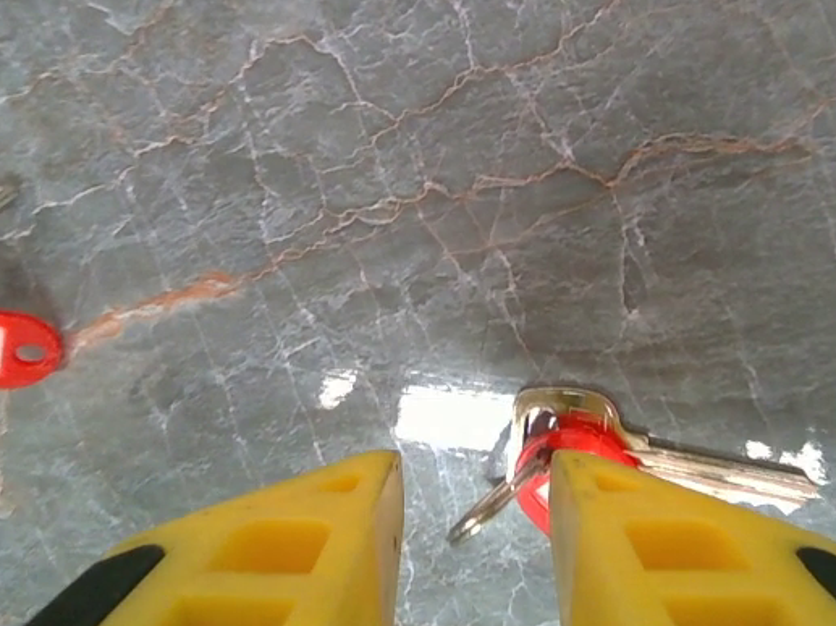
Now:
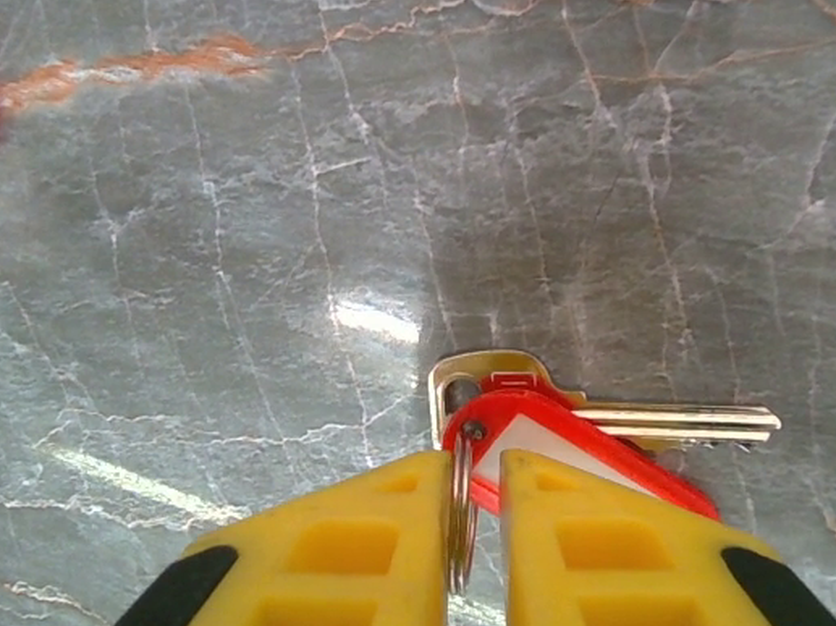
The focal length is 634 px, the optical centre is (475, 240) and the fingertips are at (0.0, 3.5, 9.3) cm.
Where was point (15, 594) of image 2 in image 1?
out of view
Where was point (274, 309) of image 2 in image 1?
[279, 460]
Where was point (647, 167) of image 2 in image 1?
[506, 309]
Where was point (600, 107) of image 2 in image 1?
[462, 273]
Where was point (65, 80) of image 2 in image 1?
[116, 320]
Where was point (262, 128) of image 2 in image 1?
[246, 330]
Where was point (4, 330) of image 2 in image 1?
[102, 508]
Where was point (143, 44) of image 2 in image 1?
[160, 287]
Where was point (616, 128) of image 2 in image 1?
[477, 285]
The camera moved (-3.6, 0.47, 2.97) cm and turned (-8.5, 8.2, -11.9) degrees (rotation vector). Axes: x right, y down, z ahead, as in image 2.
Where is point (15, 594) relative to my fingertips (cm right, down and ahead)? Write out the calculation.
Same point in image 1: out of view, so can't triangulate
Estimated depth ≈ 13.9 cm
Right of the camera = (x − centre x) × depth ÷ focal length = (15 − 475) × 13.9 ÷ 634 = -10.1 cm
Down from the camera = (y − centre y) × depth ÷ focal length = (594 − 240) × 13.9 ÷ 634 = 7.8 cm
Offset = (right, down, depth) − fingertips = (-10.1, 7.8, 13.9) − (0.0, 3.5, 9.3) = (-10.1, 4.3, 4.6) cm
Between the fingers? no
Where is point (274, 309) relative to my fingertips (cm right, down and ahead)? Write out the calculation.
Same point in image 1: (279, 460)
Lens distortion: small
With the camera's turn undone = (279, 460) rotated by (8.5, -8.2, 11.9) degrees = (150, 315)
Shift in x = 150 − 274 = -124 px
Pixels from centre = 150 − 475 = -325 px
Depth = (focal length × move right − pixels from centre × move ahead) ÷ shift = (634 × (-3.6) − (-325) × 2.97) ÷ (-124) = (-2282.4 − (-965.25)) ÷ (-124) = -1317.15 ÷ (-124) = 10.6 cm
Right of the camera = (x − centre x) × depth ÷ focal length = (274 − 475) × 10.6 ÷ 634 = -3.4 cm
Down from the camera = (y − centre y) × depth ÷ focal length = (309 − 240) × 10.6 ÷ 634 = 1.2 cm
Offset = (right, down, depth) − fingertips = (-3.4, 1.2, 10.6) − (0.0, 3.5, 9.3) = (-3.4, -2.3, 1.3) cm
Between the fingers? no
